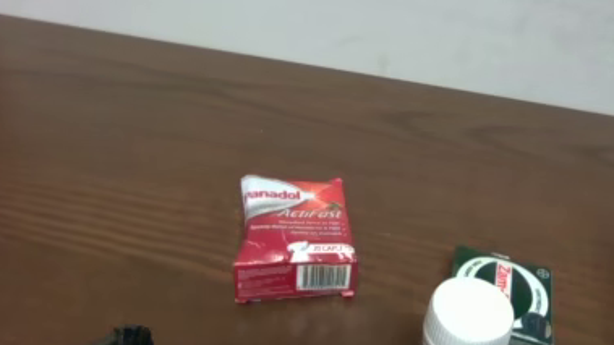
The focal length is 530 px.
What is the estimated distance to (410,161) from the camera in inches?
18.27

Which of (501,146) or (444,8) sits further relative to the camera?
(444,8)

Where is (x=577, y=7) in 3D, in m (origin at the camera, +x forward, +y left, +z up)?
(0.500, -0.278, 0.171)

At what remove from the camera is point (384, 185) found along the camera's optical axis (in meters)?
0.431

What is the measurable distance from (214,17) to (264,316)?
0.407 meters

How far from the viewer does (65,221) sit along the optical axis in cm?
38.1

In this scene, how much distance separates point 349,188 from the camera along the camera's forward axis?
42.4cm

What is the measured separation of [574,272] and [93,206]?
34.1 cm

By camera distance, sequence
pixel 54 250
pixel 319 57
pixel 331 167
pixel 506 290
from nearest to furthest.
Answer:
pixel 506 290 → pixel 54 250 → pixel 331 167 → pixel 319 57

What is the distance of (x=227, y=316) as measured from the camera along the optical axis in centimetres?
31.5

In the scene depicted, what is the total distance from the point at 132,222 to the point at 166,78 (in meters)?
0.238

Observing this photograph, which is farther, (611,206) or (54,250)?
(611,206)

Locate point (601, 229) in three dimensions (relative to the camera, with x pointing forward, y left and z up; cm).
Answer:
(38.9, -23.5, -4.6)

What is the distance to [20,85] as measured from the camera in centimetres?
54.9

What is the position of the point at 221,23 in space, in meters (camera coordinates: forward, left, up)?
(0.620, 0.095, 0.170)

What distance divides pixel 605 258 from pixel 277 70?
15.73 inches

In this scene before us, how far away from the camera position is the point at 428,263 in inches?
13.92

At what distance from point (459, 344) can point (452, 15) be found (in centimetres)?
44.9

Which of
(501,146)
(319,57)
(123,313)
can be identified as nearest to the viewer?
(123,313)

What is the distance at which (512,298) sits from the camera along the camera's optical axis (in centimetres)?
29.0

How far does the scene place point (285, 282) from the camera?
0.316m

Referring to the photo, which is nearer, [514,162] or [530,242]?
[530,242]

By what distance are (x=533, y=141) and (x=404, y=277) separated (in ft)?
0.825
